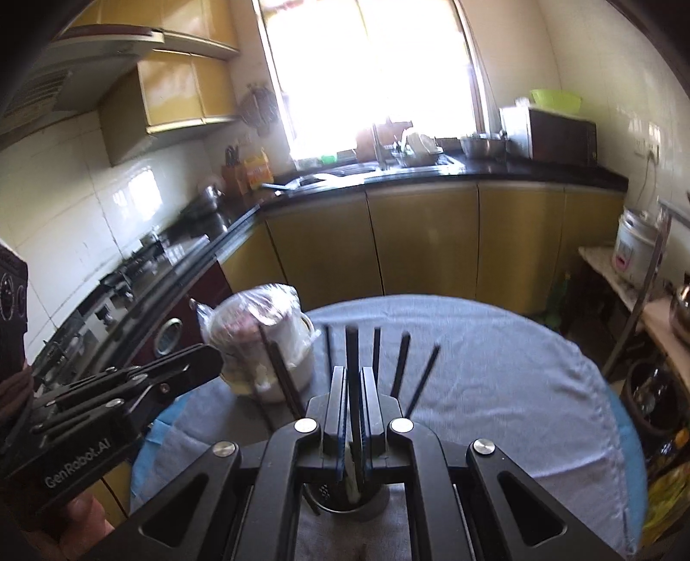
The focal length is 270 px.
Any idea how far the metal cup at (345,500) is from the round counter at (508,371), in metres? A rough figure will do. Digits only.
0.33

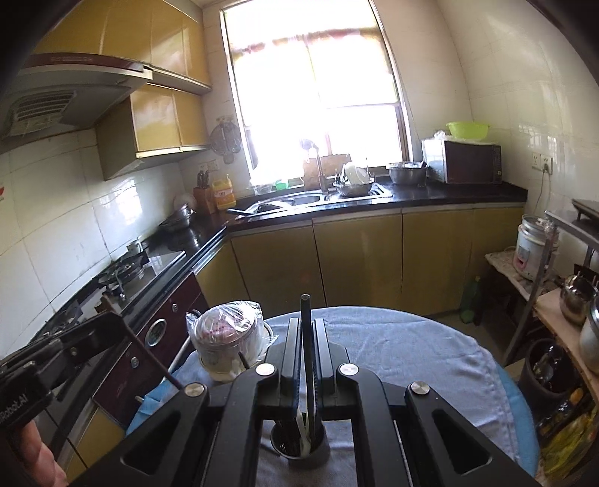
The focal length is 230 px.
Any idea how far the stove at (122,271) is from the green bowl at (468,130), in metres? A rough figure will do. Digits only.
1.85

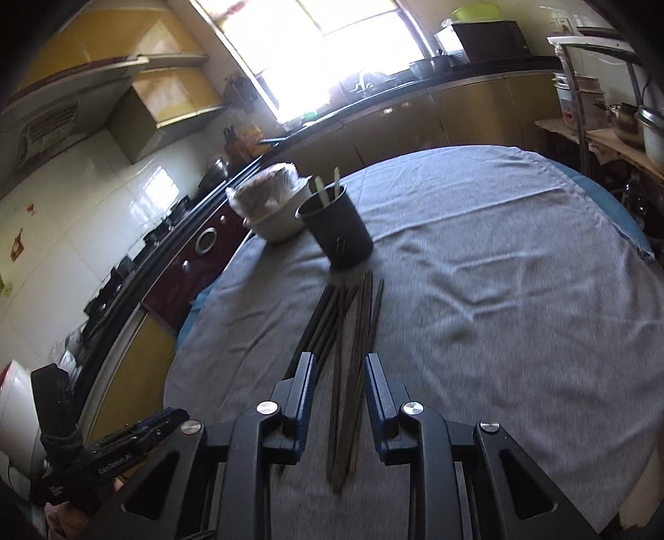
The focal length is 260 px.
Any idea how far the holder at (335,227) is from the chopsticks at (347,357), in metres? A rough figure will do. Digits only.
0.17

